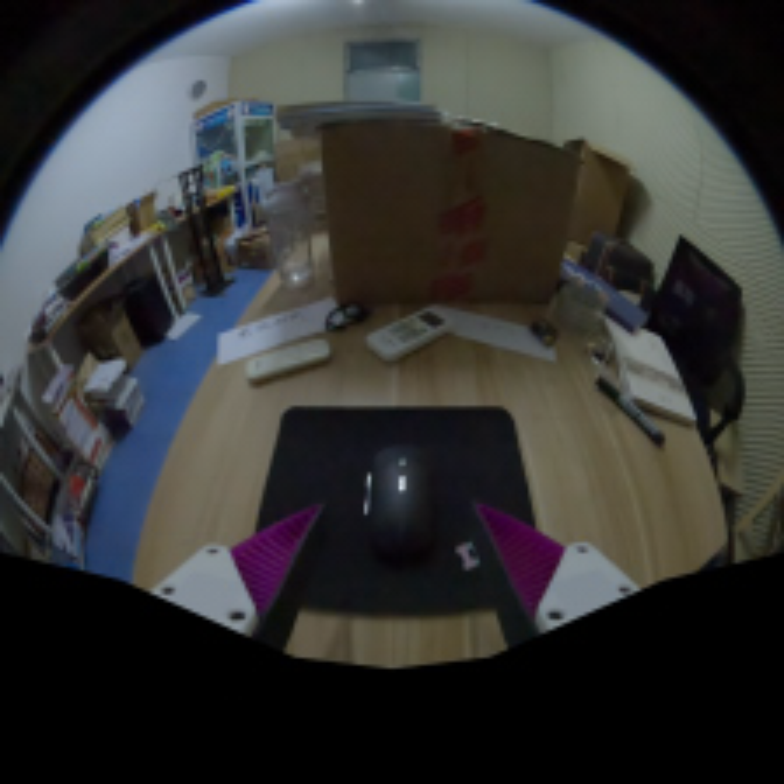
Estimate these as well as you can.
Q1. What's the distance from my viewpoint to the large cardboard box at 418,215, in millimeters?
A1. ~387 millimeters

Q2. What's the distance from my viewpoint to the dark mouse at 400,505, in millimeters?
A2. ~222 millimeters

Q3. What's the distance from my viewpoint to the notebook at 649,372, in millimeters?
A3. ~369 millimeters

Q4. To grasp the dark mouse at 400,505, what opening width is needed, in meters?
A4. ~0.050 meters

